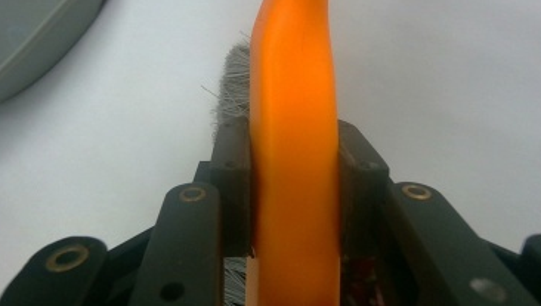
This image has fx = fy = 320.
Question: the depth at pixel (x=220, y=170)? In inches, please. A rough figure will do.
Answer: Roughly 3 inches

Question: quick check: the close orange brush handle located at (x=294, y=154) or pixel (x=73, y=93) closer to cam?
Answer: The close orange brush handle located at (x=294, y=154)

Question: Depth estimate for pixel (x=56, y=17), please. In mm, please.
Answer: Roughly 154 millimeters

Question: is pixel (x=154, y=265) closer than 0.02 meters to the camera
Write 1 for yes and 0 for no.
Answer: 0

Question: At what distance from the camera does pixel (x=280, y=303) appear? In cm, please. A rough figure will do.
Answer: Roughly 8 centimeters

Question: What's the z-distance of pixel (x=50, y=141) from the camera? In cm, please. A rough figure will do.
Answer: Roughly 17 centimeters

